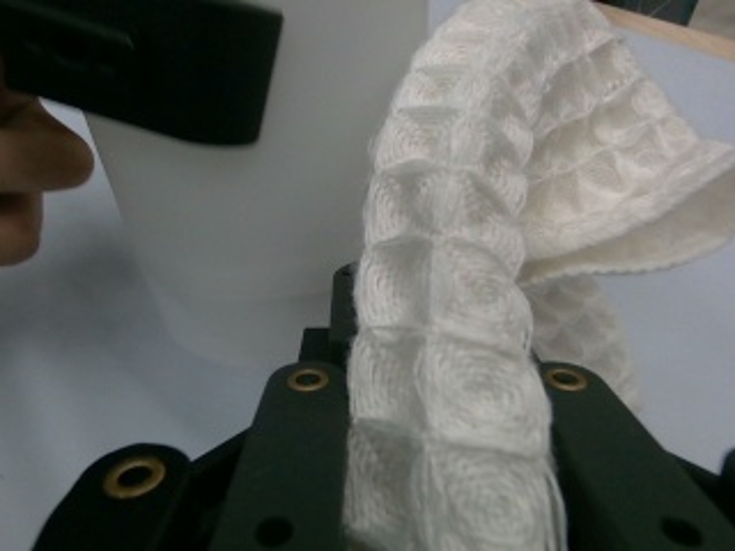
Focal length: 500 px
Question: need distance the container at (258, 230) to the point at (683, 141)
Answer: Best guess: 106 millimetres.

Question: need distance the point at (223, 352) to the cloth at (478, 285)
Answer: Best guess: 127 millimetres.

Question: need distance the point at (304, 274) to the point at (60, 315)
Answer: Best guess: 126 millimetres.

Question: need distance the point at (219, 127) to the point at (132, 400)
Answer: Best guess: 114 millimetres.

Question: the cloth at (478, 285) further than 40 millimetres from cam
Reply YES or NO.
Answer: YES

